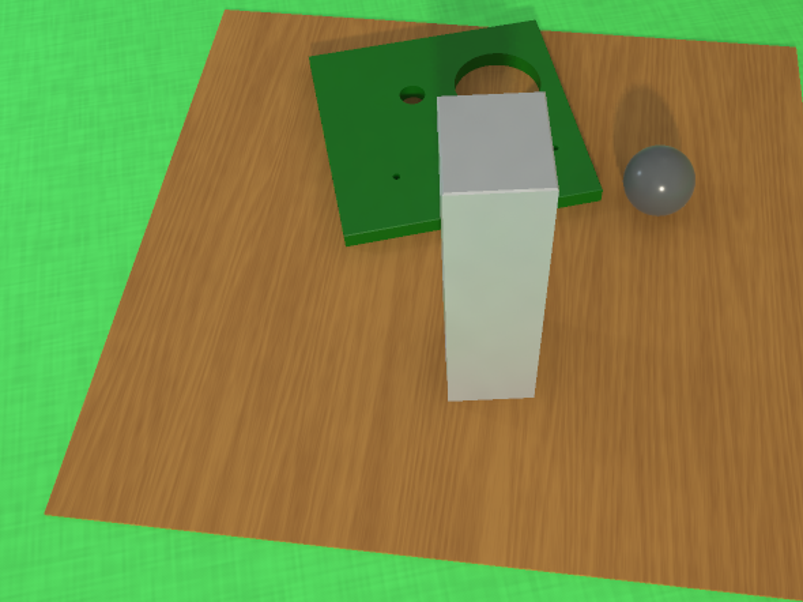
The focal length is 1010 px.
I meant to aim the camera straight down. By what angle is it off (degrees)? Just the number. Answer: 33
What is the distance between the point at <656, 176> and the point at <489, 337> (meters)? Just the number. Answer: 0.15
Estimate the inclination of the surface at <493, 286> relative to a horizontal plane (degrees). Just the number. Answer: 90
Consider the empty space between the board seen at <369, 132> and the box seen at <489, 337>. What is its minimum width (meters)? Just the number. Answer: 0.06
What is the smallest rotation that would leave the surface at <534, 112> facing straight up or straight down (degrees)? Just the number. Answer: 0
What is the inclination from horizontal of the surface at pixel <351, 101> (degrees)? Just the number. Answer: 0
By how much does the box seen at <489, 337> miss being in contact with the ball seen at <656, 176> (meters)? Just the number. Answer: 0.09
